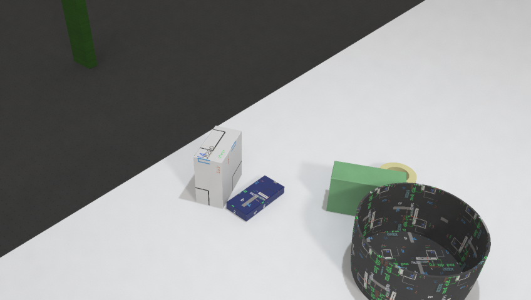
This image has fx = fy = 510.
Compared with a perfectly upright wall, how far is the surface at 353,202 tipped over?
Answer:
approx. 0°
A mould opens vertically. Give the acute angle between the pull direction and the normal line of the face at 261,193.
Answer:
approx. 0°
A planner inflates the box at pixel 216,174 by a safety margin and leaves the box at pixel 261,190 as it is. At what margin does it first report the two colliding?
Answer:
approx. 0.4 centimetres
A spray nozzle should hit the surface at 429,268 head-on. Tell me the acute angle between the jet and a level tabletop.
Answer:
approx. 90°
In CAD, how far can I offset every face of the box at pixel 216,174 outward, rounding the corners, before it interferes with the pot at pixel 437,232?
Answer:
approx. 16.9 centimetres
